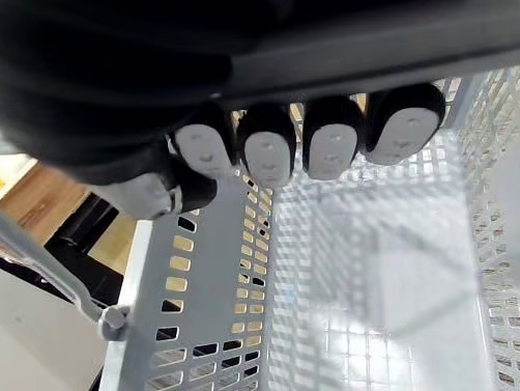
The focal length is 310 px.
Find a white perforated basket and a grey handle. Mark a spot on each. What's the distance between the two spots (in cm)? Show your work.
White perforated basket: pixel (202, 342), depth ≈ 22.7 cm
Grey handle: pixel (480, 26), depth ≈ 5.3 cm
Difference in the image plane ≈ 16.2 cm
Depth difference = 22.7 − 5.3 = 17.4 cm
Distance = √(difference in the image plane² + depth difference²) = √(16.2² + 17.4²) = 23.8 cm
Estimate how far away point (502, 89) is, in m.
0.206
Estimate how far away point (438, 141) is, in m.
0.337
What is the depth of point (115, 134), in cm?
6.3
